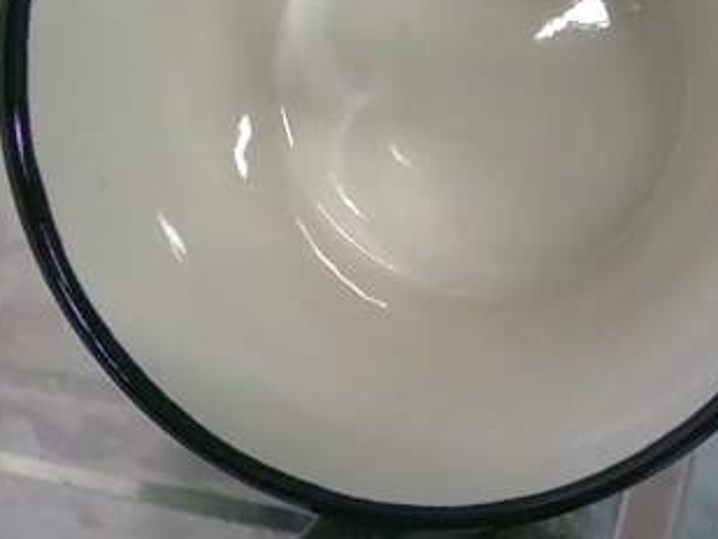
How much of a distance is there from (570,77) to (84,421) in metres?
0.147

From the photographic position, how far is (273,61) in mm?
124

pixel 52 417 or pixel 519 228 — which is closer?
pixel 519 228

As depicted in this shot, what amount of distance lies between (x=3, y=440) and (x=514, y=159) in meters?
0.155

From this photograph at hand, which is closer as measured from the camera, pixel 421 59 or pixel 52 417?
pixel 421 59

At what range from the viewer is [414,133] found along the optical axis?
4.96 inches

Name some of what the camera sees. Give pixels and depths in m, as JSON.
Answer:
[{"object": "white-lined cup", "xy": [438, 149], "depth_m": 0.126}]

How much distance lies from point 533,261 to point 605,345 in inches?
0.65

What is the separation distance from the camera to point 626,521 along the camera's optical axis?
201 mm

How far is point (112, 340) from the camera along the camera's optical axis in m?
0.110

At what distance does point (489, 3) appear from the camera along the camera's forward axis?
12.1cm

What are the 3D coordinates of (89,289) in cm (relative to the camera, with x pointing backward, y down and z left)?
(-11.0, 0.2, 2.8)

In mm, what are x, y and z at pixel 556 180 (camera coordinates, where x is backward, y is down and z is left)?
(-123, -11, -25)

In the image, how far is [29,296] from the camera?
0.731 feet

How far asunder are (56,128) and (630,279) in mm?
65

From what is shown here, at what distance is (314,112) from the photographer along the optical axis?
0.416 feet

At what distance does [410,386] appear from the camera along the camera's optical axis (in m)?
0.116
